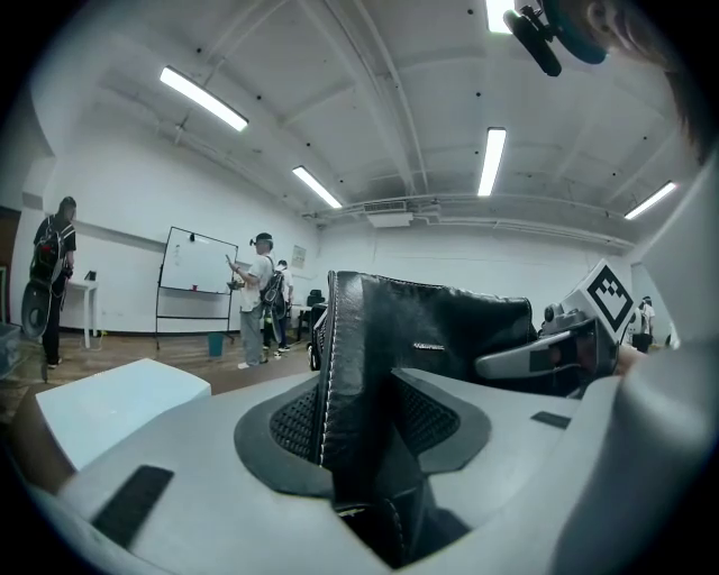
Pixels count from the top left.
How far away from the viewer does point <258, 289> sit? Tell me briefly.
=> Depth: 1.75 meters.
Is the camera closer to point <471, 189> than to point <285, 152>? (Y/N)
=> N
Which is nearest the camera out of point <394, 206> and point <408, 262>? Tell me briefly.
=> Looks like point <394, 206>.
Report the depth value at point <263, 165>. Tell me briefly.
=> Estimated at 2.61 meters.
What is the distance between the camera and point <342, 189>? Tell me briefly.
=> The camera is 3.55 meters from point <342, 189>.
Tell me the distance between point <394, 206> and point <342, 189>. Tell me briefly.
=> About 1.29 meters.
